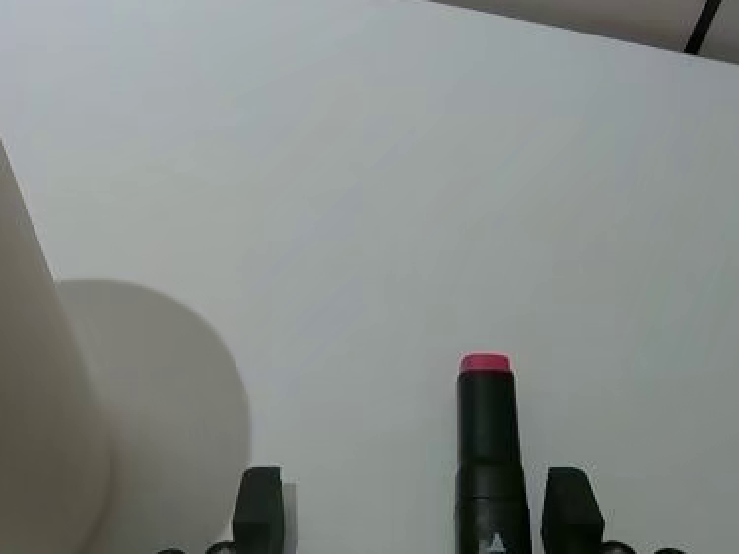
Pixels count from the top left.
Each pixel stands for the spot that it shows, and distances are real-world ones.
**how far apart the point at (219,267) and the point at (267,397)
Use a full sentence.**
A straight line from the point at (219,267) to the point at (267,397) would be 4.1 centimetres long.

**how far apart the point at (669,322) and the point at (101,553)
Use a full sentence.**
A straight line from the point at (669,322) to the point at (101,553) would be 15.3 centimetres long.

**how far apart the point at (4,300) and the point at (611,97)
Use a full sentence.**
A straight line from the point at (4,300) to the point at (611,97) would be 20.5 centimetres long.

**Work out how far the point at (101,553) is from the camera's viewpoint. Use a full sentence.**
Looking through the camera, the point at (101,553) is about 16.7 centimetres away.

**Are the camera and the point at (361,432) separated by more than 10 centimetres?**
yep

